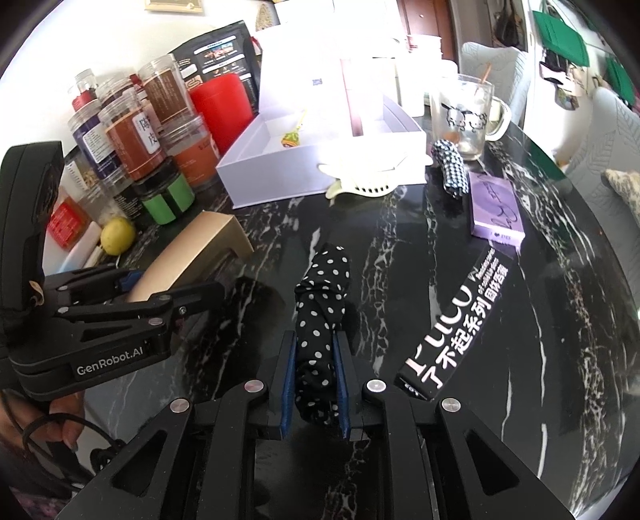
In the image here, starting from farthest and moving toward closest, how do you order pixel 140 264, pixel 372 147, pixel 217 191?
1. pixel 217 191
2. pixel 140 264
3. pixel 372 147

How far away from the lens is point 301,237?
22.0 centimetres

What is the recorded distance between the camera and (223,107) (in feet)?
0.998

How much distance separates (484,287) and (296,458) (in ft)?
0.502

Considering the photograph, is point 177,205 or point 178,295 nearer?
point 178,295

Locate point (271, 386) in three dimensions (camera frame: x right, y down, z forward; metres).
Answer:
(-0.015, 0.039, 0.077)

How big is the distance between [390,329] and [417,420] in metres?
0.090

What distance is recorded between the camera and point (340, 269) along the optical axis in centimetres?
13.7

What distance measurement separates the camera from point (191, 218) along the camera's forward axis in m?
0.294

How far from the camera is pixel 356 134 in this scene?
263 millimetres

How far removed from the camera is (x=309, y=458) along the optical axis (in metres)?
0.110

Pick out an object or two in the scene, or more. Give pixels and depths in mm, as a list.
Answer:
- polka-dot roll (320, 308): 119 mm

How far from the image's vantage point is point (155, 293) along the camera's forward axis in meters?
0.118

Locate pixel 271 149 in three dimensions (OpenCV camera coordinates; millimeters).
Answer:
(-72, -206, 367)

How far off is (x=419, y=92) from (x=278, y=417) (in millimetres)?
512

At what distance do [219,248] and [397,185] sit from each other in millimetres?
180

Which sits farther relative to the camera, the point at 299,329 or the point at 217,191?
the point at 217,191

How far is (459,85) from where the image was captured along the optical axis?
172 millimetres
